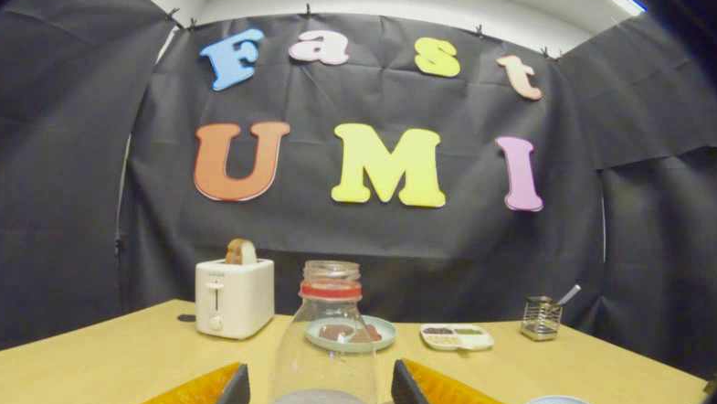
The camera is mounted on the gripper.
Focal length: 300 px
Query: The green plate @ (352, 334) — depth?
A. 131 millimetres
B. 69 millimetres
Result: A
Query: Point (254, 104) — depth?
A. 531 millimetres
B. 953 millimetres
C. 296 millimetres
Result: B
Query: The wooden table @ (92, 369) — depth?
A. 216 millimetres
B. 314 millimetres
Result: A
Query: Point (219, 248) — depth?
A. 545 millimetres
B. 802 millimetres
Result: B
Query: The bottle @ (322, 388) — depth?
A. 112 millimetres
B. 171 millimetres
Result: A
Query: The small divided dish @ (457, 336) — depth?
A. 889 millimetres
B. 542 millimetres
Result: B
